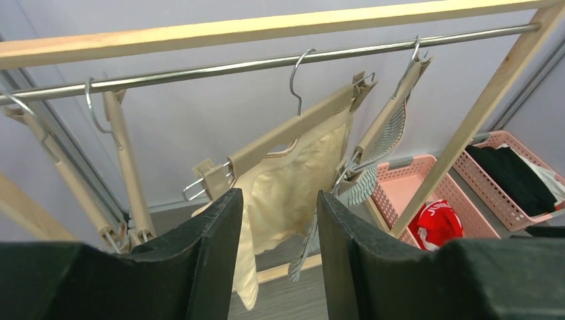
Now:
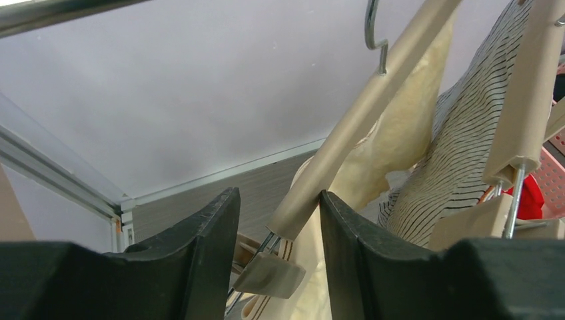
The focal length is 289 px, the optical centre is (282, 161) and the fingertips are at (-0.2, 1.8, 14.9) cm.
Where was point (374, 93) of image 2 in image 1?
[290, 123]
